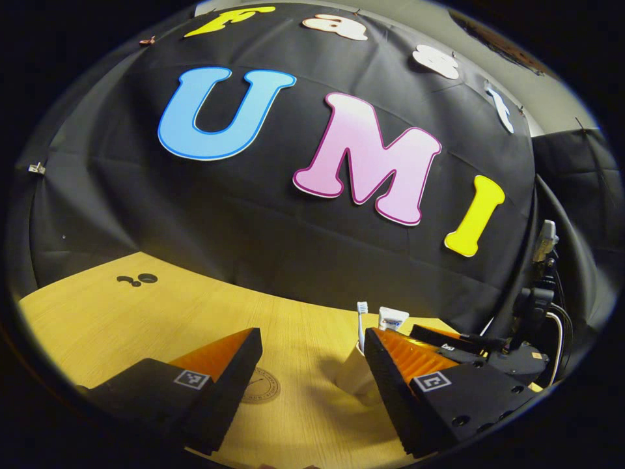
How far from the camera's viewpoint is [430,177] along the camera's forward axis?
50.3cm

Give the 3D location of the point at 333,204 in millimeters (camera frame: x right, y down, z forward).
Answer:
(51, -83, 495)

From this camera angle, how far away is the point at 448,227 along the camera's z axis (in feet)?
1.789

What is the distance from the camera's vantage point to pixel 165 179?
1.388ft

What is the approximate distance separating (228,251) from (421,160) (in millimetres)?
588

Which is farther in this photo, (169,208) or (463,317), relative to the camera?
(463,317)

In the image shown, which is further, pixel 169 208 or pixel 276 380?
pixel 169 208

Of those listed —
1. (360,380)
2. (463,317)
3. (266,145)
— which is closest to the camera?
(360,380)

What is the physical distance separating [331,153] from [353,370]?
1.612 feet

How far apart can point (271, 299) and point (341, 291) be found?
20.0 centimetres

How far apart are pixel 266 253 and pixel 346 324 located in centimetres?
29.5

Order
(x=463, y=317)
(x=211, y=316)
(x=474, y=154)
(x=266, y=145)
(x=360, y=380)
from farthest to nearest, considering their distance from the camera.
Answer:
1. (x=463, y=317)
2. (x=474, y=154)
3. (x=266, y=145)
4. (x=211, y=316)
5. (x=360, y=380)

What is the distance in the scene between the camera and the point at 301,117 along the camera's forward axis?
1.386 ft

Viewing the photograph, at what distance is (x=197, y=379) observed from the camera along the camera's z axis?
0.200 feet

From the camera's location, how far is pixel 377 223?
521mm

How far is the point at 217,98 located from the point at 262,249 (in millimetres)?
457

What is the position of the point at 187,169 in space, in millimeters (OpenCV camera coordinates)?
(-308, -183, 424)

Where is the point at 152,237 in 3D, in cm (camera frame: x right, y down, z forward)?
(-45.5, 0.6, 46.6)

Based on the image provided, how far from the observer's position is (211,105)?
0.366 m

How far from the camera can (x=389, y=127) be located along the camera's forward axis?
0.455 meters

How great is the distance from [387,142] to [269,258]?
457 mm

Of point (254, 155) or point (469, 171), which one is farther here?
point (469, 171)

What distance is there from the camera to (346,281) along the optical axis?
0.561m
